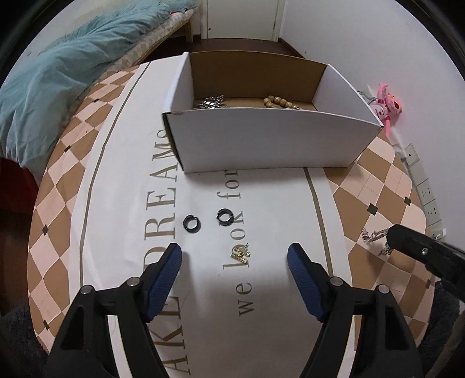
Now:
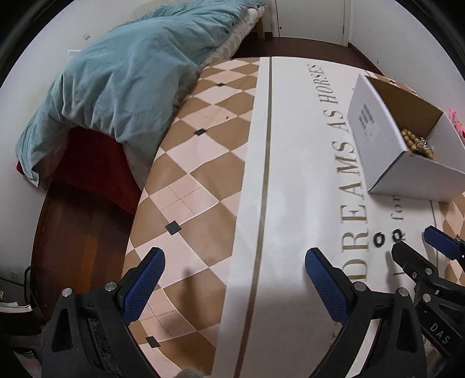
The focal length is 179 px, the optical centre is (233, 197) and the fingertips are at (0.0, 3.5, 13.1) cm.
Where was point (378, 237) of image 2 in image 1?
[191, 221]
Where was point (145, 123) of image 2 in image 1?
[35, 149]
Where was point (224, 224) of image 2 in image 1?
[66, 222]
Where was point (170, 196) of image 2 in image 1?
[45, 206]
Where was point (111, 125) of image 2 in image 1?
[16, 154]
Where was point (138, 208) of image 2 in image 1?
[32, 218]
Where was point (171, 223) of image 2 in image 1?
[44, 226]
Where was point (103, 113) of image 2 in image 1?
[11, 145]
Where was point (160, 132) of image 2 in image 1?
[46, 154]
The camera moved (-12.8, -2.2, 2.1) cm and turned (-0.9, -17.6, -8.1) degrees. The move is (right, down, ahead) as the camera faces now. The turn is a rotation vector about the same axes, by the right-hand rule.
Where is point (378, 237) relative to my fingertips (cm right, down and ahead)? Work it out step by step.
Match in image 1: (191, 221)
Lens distortion: too large to triangulate
Estimated depth ≈ 12.4 cm
Right of the camera ≈ 13.7 cm
Down from the camera ≈ 3.7 cm
From the fingertips = (right, down, depth) - fingertips = (13.7, 3.7, 12.4) - (0.0, 3.5, 13.1) = (13.7, 0.2, -0.7) cm
Would the fingertips close on that exact spot? no
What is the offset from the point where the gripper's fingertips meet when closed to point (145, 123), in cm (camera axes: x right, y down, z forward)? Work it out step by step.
Match in image 1: (35, 149)
Lens distortion: too large to triangulate
Estimated depth ≈ 19.5 cm
Right of the camera ≈ -11.3 cm
Down from the camera ≈ -9.5 cm
From the fingertips = (right, down, depth) - fingertips = (-11.3, -9.5, 19.5) - (0.0, 3.5, 13.1) = (-11.3, -13.0, 6.4) cm
Would the fingertips close on that exact spot? no
